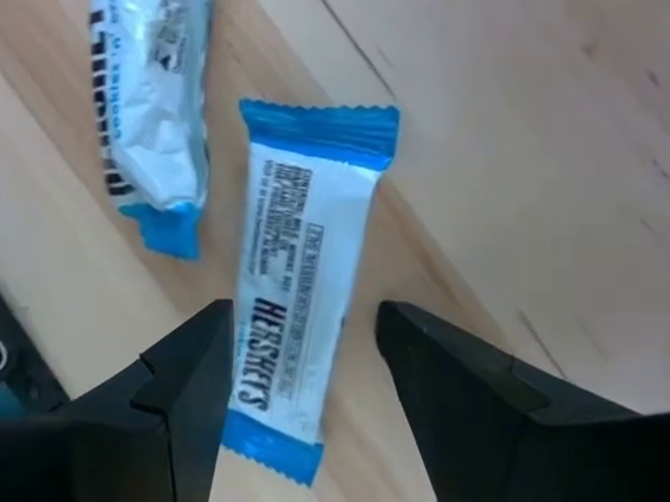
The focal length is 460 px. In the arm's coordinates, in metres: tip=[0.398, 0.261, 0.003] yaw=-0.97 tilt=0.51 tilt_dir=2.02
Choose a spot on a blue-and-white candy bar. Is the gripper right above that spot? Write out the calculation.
Blue-and-white candy bar: pixel (299, 285)
Where the gripper would land: (323, 325)
Offset right in the picture: about -0.004 m
Offset up in the picture: about 0.012 m
Picture right, in the arm's axes = (cos(yaw), sin(yaw)) = (cos(-0.97), sin(-0.97)) = (0.565, -0.825)
Picture up, in the arm's axes = (-sin(yaw), cos(yaw)) = (0.825, 0.565)
Move = offset right * picture right + offset up * picture up = -0.004 * (0.565, -0.825) + 0.012 * (0.825, 0.565) = (0.008, 0.010) m
Goal = tip + move = (0.398, 0.261) + (0.008, 0.010) = (0.406, 0.271) m
Distance to move = sqrt(0.008^2 + 0.010^2) = 0.013 m
Lined up (within 0.02 m)? 0.013 < 0.02, so yes
